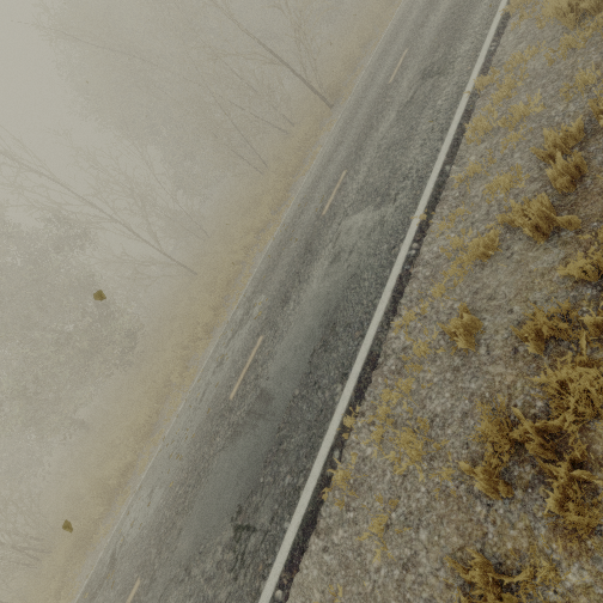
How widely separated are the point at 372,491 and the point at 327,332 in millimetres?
2798

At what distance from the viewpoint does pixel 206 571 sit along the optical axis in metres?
5.69

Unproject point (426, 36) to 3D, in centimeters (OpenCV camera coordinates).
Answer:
(361, -760, 1074)

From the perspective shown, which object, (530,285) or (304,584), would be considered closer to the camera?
(530,285)

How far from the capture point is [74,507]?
14923 mm

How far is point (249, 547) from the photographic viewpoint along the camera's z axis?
523 cm

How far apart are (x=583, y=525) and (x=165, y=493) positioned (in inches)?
317

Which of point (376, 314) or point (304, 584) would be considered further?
point (376, 314)

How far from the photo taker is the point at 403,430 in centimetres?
437

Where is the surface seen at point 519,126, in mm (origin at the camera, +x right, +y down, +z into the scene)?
(3223, -2577, 5433)

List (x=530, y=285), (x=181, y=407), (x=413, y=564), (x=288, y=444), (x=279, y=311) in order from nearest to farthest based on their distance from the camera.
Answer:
(x=413, y=564) → (x=530, y=285) → (x=288, y=444) → (x=279, y=311) → (x=181, y=407)

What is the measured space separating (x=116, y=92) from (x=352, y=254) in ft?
91.1

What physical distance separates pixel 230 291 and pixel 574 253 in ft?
37.5

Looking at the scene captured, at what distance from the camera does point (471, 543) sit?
10.3 ft

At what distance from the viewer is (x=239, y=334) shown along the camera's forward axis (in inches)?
398

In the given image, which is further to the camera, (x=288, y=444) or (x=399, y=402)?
(x=288, y=444)

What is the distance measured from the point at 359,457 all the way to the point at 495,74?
7005mm

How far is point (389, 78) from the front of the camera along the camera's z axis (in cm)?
1148

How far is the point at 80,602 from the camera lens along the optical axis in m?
9.31

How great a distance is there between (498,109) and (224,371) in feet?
25.9

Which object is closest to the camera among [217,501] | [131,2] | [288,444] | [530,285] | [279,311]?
[530,285]

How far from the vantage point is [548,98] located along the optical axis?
211 inches

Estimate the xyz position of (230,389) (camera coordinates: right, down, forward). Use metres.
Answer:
(-1.54, 1.94, 8.54)
